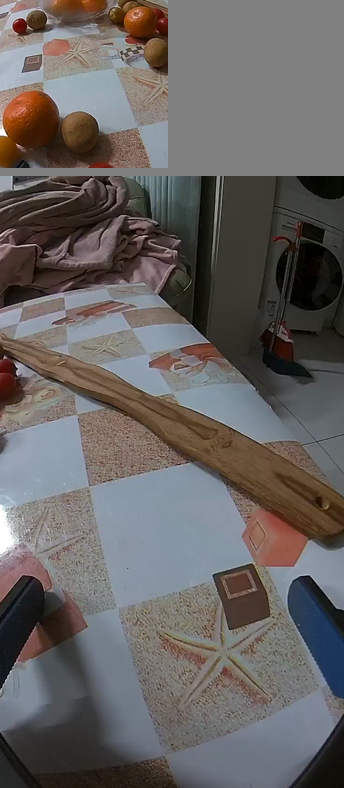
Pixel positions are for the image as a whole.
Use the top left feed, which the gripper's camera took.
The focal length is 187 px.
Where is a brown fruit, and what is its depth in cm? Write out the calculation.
Position in the image: (80, 131)
Edges: (76, 111), (84, 152)
Apparent size = sqrt((84 - 76)^2 + (152 - 111)^2) = 42 px
Real size: about 2.5 cm
Depth = focal length * real size / apparent size = 187 * 2.5 / 42 = 11.1 cm
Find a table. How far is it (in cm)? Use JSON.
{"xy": [75, 89], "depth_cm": 15.2}
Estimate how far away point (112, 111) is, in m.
0.139
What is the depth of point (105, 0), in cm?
19.8
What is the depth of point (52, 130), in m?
0.112
